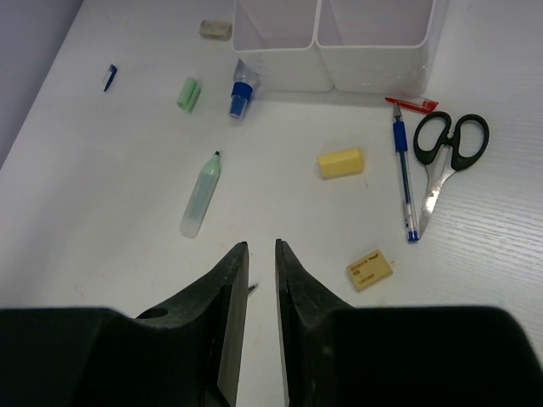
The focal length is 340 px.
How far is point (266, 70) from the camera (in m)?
0.35
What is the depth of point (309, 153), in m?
0.35
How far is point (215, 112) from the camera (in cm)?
42.6
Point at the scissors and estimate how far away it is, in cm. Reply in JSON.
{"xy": [455, 161], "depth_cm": 28.3}
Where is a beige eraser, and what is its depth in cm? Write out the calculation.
Position in the image: (372, 267)
Edges: (352, 278), (386, 260)
Span in pixels = √((386 − 352)² + (278 − 260)²) = 38 px
Real span ≈ 3.2 cm
Distance from the camera = focal length × real span ÷ span in pixels = 340 × 3.2 ÷ 38 = 28.6 cm
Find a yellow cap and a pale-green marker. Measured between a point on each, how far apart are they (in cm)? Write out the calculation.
Yellow cap: pixel (342, 163), depth ≈ 31.4 cm
Pale-green marker: pixel (198, 203), depth ≈ 38.2 cm
Gap in the image plane ≈ 15.3 cm
Depth gap = 38.2 − 31.4 = 6.8 cm
Distance = √(gap in the image plane² + depth gap²) = √(15.3² + 6.8²) = 16.7 cm
